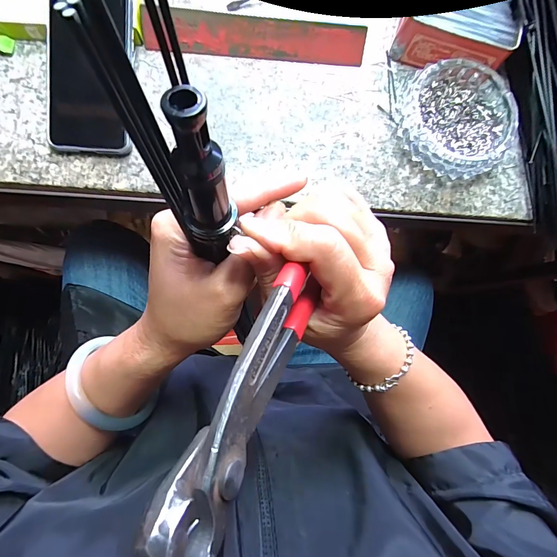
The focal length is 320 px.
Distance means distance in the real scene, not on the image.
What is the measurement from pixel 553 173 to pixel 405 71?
19.1 centimetres

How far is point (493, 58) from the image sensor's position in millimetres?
338

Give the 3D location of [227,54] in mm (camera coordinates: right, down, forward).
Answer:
(-55, -240, 344)

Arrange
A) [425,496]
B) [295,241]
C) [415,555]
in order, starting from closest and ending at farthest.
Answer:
1. [295,241]
2. [415,555]
3. [425,496]

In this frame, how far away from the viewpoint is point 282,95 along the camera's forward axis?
13.57 inches

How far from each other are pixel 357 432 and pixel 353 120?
31.5cm

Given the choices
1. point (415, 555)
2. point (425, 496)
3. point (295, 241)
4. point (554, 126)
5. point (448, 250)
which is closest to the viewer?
point (295, 241)

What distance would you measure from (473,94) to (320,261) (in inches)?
13.66

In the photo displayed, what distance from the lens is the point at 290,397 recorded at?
0.372 metres

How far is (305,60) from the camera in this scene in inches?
13.79

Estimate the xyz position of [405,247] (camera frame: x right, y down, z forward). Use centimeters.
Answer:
(42.4, -10.2, 106.9)

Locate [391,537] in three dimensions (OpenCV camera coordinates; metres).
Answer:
(0.066, 0.151, 0.187)

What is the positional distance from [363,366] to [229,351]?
10.60 inches

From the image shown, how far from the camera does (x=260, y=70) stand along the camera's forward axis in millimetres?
346

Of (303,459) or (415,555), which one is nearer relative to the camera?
(415,555)

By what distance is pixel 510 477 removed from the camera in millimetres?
238

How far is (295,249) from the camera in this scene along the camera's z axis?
0.140 meters

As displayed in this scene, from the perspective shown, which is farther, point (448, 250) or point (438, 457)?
point (448, 250)

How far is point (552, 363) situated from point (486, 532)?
1.029 meters

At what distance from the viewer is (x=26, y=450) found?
21.3cm

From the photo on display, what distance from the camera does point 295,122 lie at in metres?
0.342

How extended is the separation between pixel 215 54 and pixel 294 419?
392 mm

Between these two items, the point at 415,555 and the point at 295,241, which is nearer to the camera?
the point at 295,241
